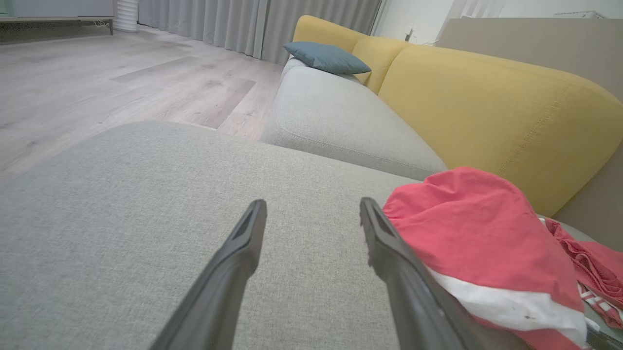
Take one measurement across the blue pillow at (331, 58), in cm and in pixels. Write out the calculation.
Real span: about 64.0 cm
Edge pixels: (285, 44), (370, 71)
Span in the image = sqrt((370 - 285)^2 + (71 - 44)^2) = 89 px
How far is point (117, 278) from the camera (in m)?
0.170
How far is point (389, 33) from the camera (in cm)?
251.4
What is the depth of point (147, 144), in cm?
32.4
